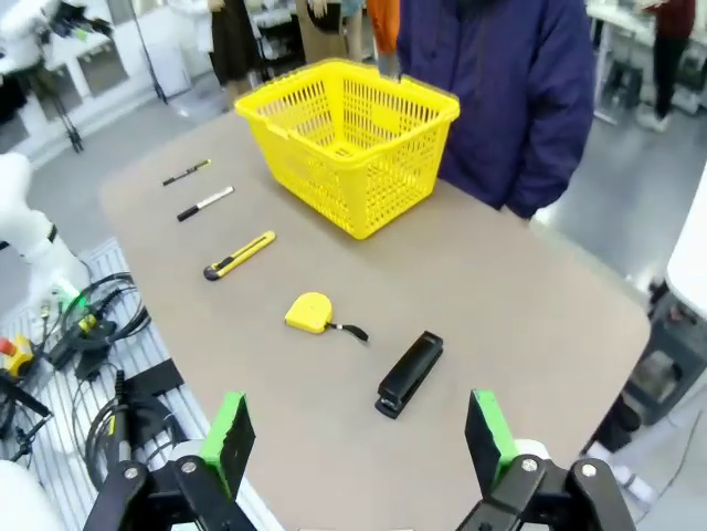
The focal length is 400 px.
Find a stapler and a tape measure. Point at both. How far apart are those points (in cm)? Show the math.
Stapler: at (409, 374), depth ~ 47.4 cm
Tape measure: at (310, 313), depth ~ 57.2 cm
Gap across the image ~ 14.4 cm
Depth gap = 57.2 - 47.4 = 9.8 cm
Distance = sqrt(gap across the image**2 + depth gap**2) = sqrt(14.4**2 + 9.8**2) = 17.4 cm
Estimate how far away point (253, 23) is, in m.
2.264
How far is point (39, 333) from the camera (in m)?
0.767
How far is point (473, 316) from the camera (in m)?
0.565
